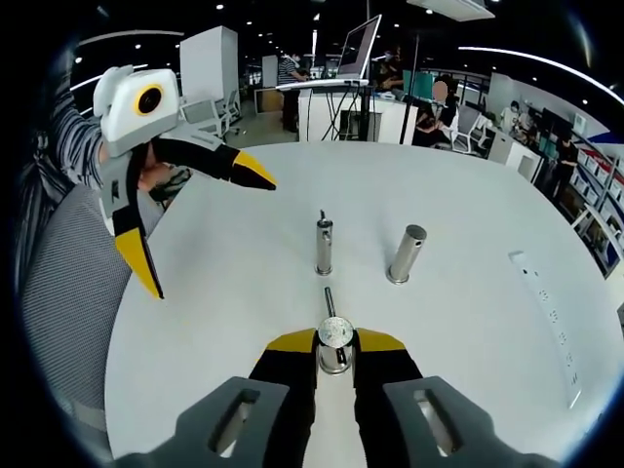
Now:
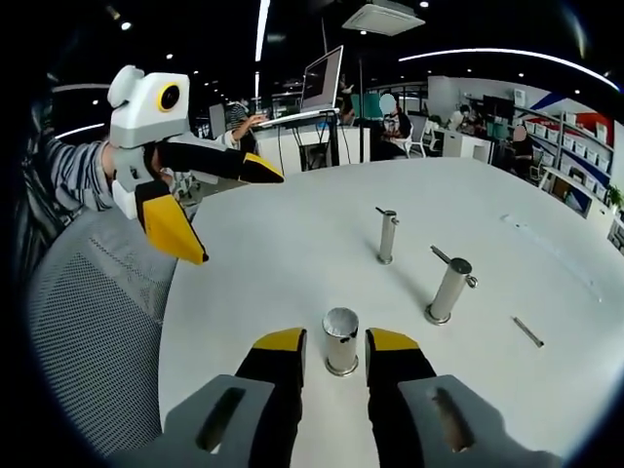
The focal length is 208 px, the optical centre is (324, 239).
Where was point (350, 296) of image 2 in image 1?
[263, 298]
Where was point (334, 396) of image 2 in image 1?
[206, 379]
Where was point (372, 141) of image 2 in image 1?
[418, 123]
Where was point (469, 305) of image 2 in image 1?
hidden
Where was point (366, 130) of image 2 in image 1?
[413, 108]
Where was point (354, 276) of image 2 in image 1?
[280, 278]
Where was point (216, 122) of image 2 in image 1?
[268, 72]
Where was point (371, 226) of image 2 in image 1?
[337, 223]
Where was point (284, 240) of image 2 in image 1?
[245, 218]
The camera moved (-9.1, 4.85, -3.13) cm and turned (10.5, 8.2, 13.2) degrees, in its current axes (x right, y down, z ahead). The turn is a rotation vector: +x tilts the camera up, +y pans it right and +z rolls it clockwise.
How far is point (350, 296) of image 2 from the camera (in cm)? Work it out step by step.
Match in image 1: (263, 298)
Lens distortion: small
Without the rotation = (263, 298) rotated by (-10.5, -8.2, -13.2) degrees = (245, 364)
Shift in x = 245 − 350 = -105 px
Pixels from centre = 245 − 324 = -79 px
Depth = (focal length × move right − pixels from centre × move ahead) / shift = (208 × (-9.1) − (-79) × (-3.13)) / (-105) = (-1892.8 − 247.27) / (-105) = -2140.07 / (-105) = 20.4 cm
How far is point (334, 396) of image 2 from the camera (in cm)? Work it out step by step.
Match in image 1: (206, 379)
Lens distortion: too large to triangulate
Depth ≈ 11.7 cm
